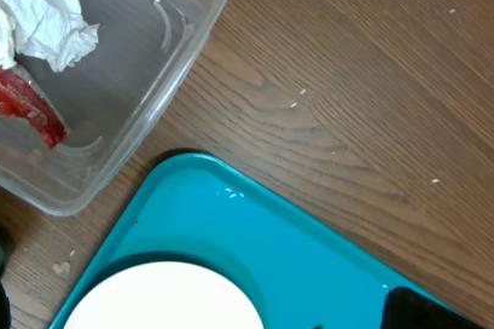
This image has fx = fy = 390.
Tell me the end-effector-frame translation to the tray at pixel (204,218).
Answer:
0.7 cm to the right, then 13.1 cm down, then 22.9 cm forward
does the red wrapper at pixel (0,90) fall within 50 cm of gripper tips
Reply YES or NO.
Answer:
YES
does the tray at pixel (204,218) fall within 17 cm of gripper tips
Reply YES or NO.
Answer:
NO
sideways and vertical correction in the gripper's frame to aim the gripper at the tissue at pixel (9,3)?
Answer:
13.5 cm to the left, then 5.2 cm up
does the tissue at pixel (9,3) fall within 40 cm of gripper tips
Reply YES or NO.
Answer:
YES
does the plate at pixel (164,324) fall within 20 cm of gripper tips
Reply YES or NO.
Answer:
NO
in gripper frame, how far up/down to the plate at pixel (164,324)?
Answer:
22.0 cm down
